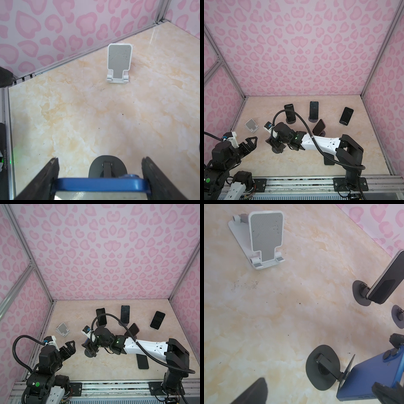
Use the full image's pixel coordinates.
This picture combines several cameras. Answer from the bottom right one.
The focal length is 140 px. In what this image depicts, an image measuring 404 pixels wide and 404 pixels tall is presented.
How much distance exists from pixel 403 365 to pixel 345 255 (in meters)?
0.386

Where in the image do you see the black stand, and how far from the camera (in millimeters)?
(322, 371), 310 millimeters

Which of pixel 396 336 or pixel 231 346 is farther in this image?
pixel 231 346

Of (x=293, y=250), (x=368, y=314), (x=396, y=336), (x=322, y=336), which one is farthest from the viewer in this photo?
(x=368, y=314)

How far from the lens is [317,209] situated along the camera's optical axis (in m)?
0.473

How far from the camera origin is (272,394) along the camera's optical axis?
0.874 feet

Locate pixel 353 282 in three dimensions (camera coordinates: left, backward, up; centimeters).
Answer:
(-16.1, -44.0, 6.6)

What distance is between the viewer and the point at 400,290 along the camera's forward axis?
0.546 metres

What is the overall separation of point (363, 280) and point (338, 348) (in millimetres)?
244

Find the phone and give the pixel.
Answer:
[373,374]

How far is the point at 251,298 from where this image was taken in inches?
12.05

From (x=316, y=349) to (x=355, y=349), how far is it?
11.6cm

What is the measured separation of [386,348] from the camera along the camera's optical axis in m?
0.408

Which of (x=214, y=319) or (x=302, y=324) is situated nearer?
(x=214, y=319)

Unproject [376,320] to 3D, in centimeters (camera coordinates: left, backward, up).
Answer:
(-23.7, -42.9, -5.0)

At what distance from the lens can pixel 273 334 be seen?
0.982 ft

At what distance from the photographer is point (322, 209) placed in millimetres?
487

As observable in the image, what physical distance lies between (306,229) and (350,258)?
16.6cm

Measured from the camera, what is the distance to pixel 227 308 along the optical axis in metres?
0.286
